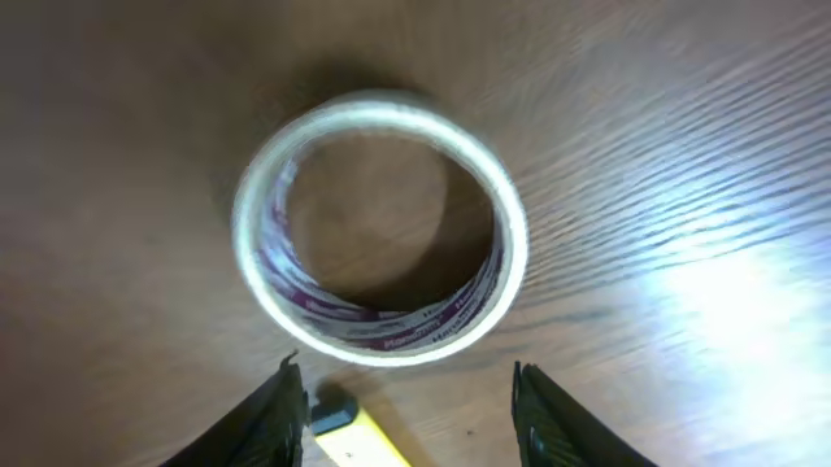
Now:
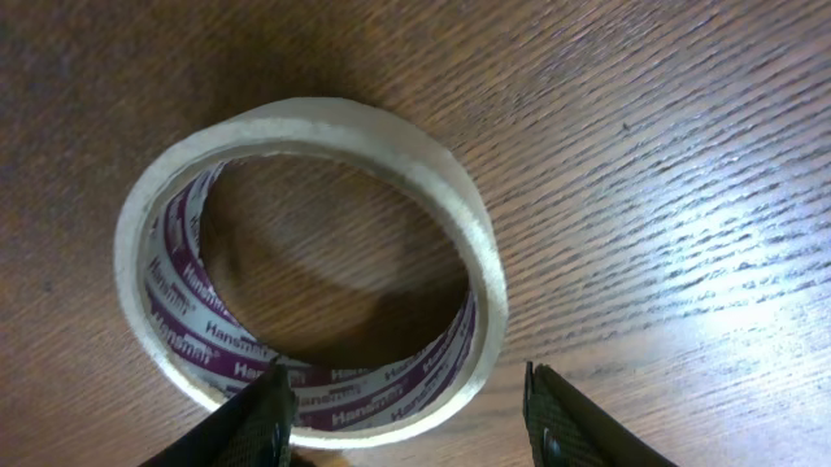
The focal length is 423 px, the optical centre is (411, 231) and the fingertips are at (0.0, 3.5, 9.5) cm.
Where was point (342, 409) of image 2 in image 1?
[391, 337]
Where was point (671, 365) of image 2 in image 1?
[647, 309]
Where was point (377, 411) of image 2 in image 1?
[420, 337]
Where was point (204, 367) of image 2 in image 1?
[289, 299]
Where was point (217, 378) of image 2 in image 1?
[298, 308]
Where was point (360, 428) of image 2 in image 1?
[408, 349]
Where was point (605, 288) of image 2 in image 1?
[598, 245]
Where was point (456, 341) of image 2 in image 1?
[483, 283]
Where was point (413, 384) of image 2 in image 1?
[448, 317]
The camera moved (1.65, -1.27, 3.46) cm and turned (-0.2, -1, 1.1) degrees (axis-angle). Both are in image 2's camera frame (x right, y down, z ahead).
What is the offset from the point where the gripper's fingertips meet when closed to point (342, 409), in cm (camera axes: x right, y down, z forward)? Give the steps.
Same point in image 1: (391, 337)
Lens distortion: small
Corrected for the turn = (391, 337) rotated by (0.2, 1, -1.1) degrees = (400, 336)
Parallax in y = 336 - 409 = -73 px
Pixels from centre = 336 - 231 = 105 px
Depth = (focal length * move down - pixels from centre * move ahead) / parallax = (423 * (-1.27) - 105 * 3.46) / (-73) = (-537.21 - 363.3) / (-73) = -900.51 / (-73) = 12.3 cm
Right of the camera = (x - centre x) * depth / focal length = (342 - 411) * 12.3 / 423 = -2.0 cm
Down from the camera = (y - centre y) * depth / focal length = (409 - 231) * 12.3 / 423 = 5.2 cm
Offset = (right, down, depth) - fingertips = (-2.0, 5.2, 12.3) - (0.0, 3.5, 9.5) = (-2.0, 1.7, 2.8) cm
Would the fingertips close on that exact spot? no
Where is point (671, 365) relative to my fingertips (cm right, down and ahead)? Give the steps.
Same point in image 1: (647, 309)
Lens distortion: small
Corrected for the turn = (647, 309) rotated by (0.2, 1, -1.1) degrees = (658, 304)
Parallax in y = 304 - 365 = -61 px
Pixels from centre = 304 - 231 = 73 px
Depth = (focal length * move down - pixels from centre * move ahead) / parallax = (423 * (-1.27) - 73 * 3.46) / (-61) = (-537.21 - 252.58) / (-61) = -789.79 / (-61) = 12.9 cm
Right of the camera = (x - centre x) * depth / focal length = (671 - 411) * 12.9 / 423 = 7.9 cm
Down from the camera = (y - centre y) * depth / focal length = (365 - 231) * 12.9 / 423 = 4.1 cm
Offset = (right, down, depth) - fingertips = (7.9, 4.1, 12.9) - (0.0, 3.5, 9.5) = (7.9, 0.6, 3.4) cm
Would the fingertips close on that exact spot? no
